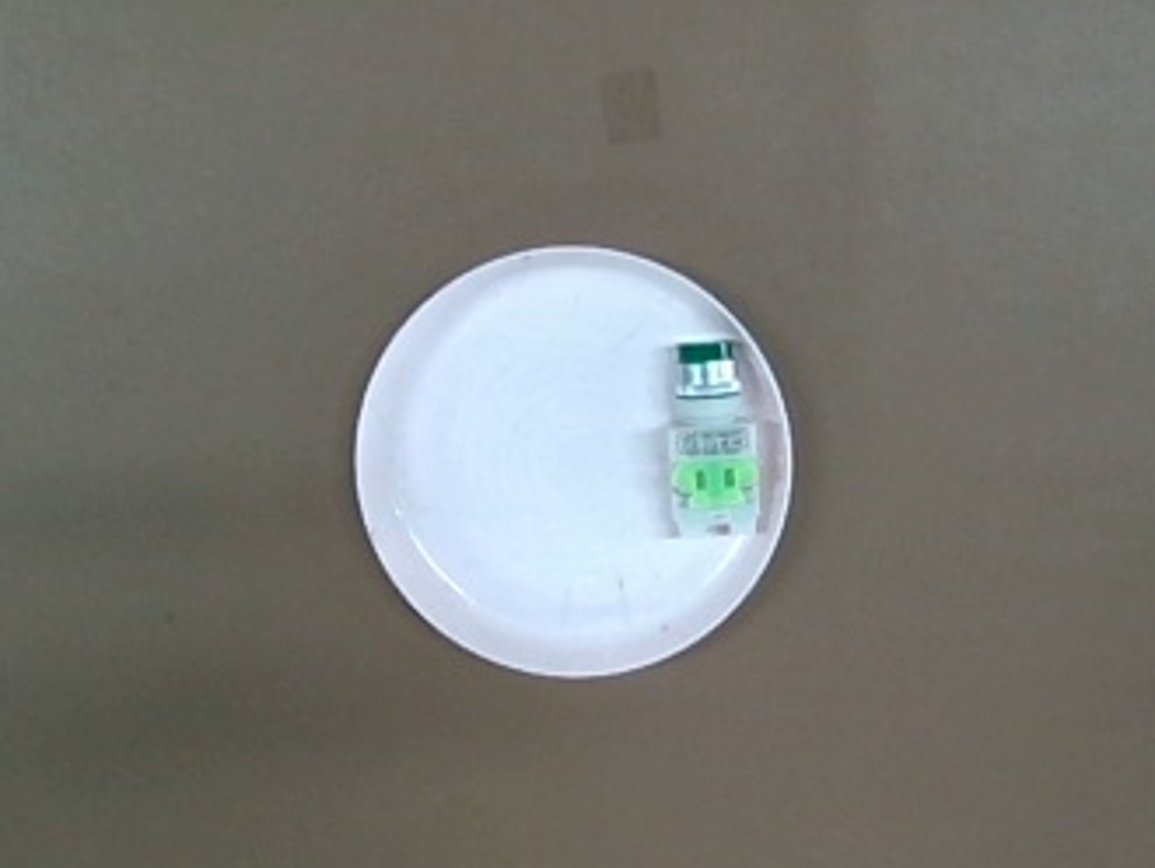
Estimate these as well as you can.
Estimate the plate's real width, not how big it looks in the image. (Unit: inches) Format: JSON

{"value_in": 7.3}

